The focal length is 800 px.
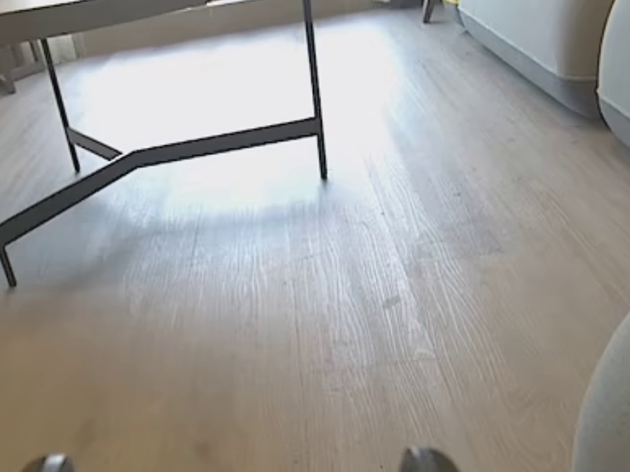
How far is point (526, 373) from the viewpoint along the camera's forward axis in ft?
3.256

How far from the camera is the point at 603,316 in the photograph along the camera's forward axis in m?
1.082

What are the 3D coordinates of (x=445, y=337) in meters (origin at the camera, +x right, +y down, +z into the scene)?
(0.172, 0.137, 1.086)

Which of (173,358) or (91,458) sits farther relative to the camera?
(173,358)

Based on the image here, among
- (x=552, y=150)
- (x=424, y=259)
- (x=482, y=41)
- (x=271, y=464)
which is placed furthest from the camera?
(x=482, y=41)

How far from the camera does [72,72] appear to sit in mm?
3149

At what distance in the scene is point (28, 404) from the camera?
1.070 meters

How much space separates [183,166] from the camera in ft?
6.258

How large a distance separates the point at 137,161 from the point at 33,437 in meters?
0.780

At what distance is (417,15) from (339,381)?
7.675 ft

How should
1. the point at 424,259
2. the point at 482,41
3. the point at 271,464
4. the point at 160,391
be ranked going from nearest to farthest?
the point at 271,464
the point at 160,391
the point at 424,259
the point at 482,41

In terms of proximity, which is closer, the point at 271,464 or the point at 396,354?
the point at 271,464

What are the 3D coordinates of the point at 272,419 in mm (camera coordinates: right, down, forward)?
(-51, 224, 966)

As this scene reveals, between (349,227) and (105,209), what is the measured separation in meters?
0.583

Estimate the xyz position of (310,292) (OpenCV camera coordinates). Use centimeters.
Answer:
(-0.8, 8.9, 126.4)

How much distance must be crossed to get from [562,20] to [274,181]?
653mm

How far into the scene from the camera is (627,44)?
145.1cm

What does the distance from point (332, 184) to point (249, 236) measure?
256mm

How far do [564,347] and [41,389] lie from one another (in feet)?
2.311

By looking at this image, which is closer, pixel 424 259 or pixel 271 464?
pixel 271 464

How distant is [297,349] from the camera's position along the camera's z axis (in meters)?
1.110

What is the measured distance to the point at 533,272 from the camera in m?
1.215

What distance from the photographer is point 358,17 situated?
3.251m
